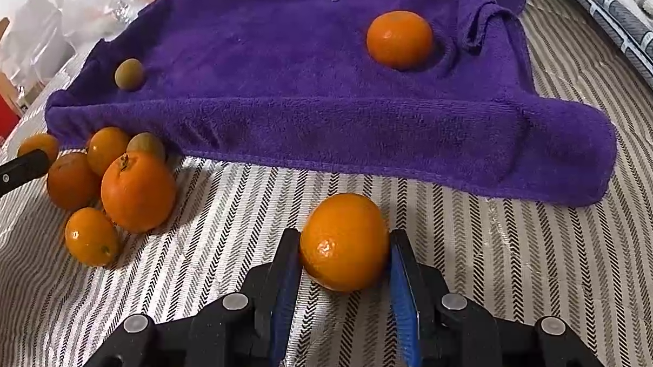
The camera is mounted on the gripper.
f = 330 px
**Question:** To close the gap between the orange at x=399, y=39 and the green fruit at x=130, y=74 by moving only the green fruit at x=130, y=74, which way should the arm slide it in the image, left or right?
1: right 2: left
**Answer:** 1

**Question:** A gripper sweeps horizontally across the image from the right edge to the left edge. Which does it pass first, the orange at x=399, y=39 or the green fruit at x=130, y=74?
1: the green fruit 2: the orange
**Answer:** 2

